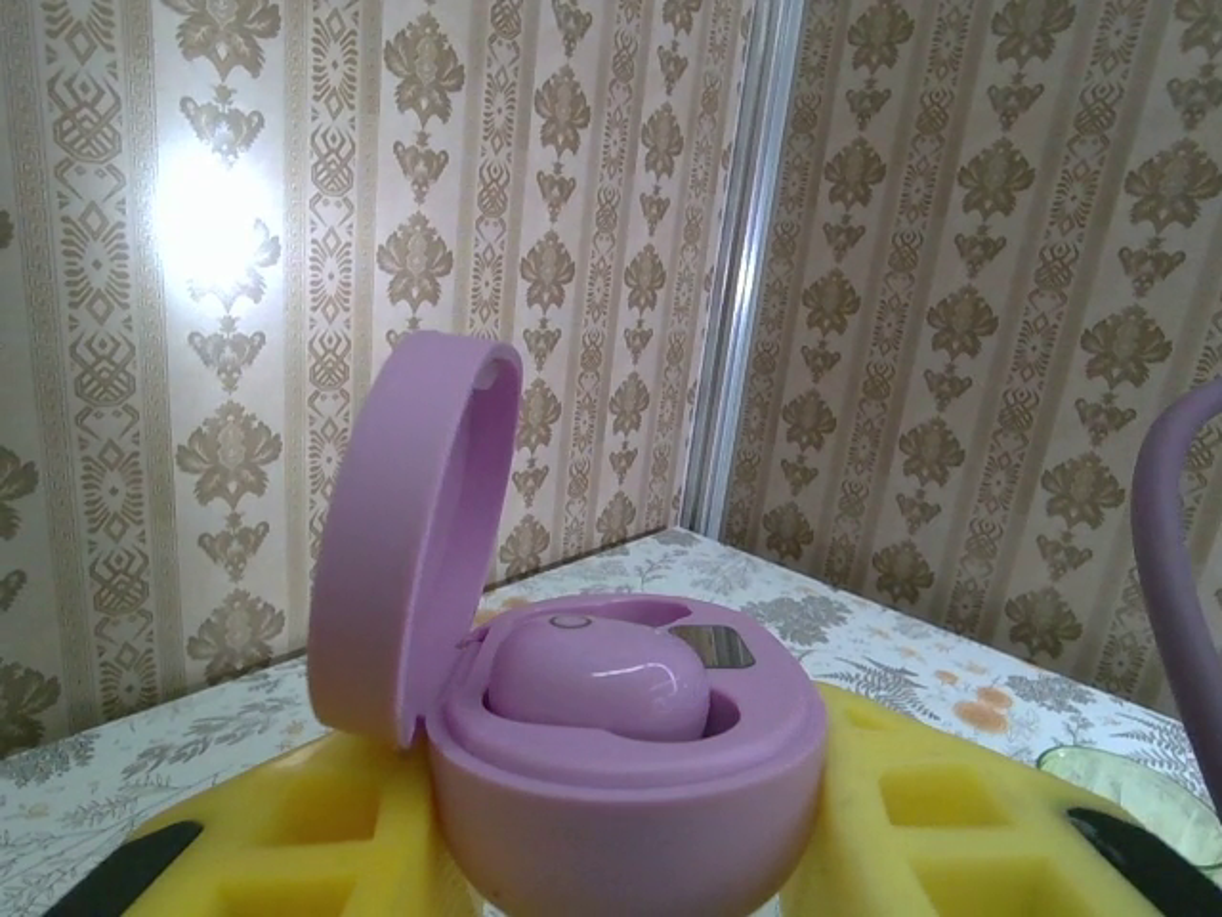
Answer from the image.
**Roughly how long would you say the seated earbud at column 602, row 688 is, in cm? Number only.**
2.1

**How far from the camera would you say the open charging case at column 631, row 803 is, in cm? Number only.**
5.6

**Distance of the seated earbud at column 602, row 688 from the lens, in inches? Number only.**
2.6

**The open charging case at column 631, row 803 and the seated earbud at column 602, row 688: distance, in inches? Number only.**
0.5

